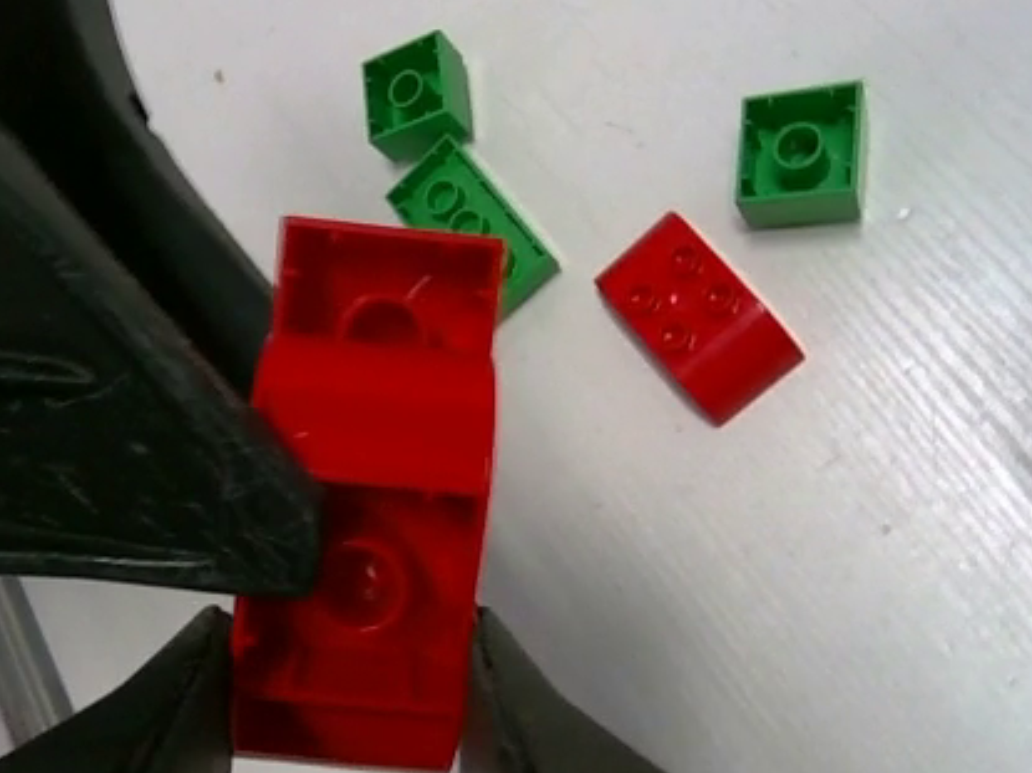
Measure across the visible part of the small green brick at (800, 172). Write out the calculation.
Physical size ≈ 3.6 cm
Endpoints: (800, 90), (800, 224)
Apparent size = 224 − 90 = 134 px
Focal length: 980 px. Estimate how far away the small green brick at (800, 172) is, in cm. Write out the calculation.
Distance from the camera = focal length × physical size ÷ apparent size = 980 × 3.6 ÷ 134 = 26.3 cm
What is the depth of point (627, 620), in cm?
30.1
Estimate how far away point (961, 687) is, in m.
0.254
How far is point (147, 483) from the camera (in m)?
0.119
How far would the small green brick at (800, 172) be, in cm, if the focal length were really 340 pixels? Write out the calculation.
Distance from the camera = focal length × physical size ÷ apparent size = 340 × 3.6 ÷ 134 = 9.1 cm
